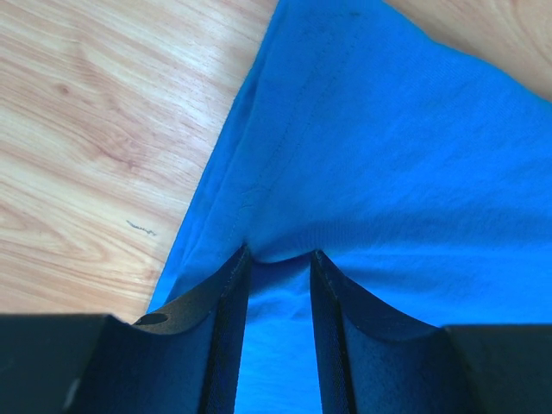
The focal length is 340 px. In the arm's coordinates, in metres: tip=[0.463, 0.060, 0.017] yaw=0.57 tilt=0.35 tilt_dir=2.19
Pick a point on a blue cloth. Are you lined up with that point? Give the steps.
Blue cloth: at (376, 147)
Where the gripper would land: (279, 254)
Error right in the image ≈ 0.035 m
Error up in the image ≈ 0.050 m
Image right, in the arm's axes = (cos(yaw), sin(yaw)) = (cos(0.57), sin(0.57)) = (0.842, 0.540)
Image up, in the arm's axes = (-sin(yaw), cos(yaw)) = (-0.540, 0.842)
Move = error right * image right + error up * image up = 0.035 * (0.842, 0.540) + 0.050 * (-0.540, 0.842) = (0.002, 0.061) m
New position = tip + move = (0.463, 0.060) + (0.002, 0.061) = (0.465, 0.121) m
Distance to move = sqrt(0.002^2 + 0.061^2) = 0.061 m
Lined up (within 0.02 m)? 0.061 >= 0.02, so no
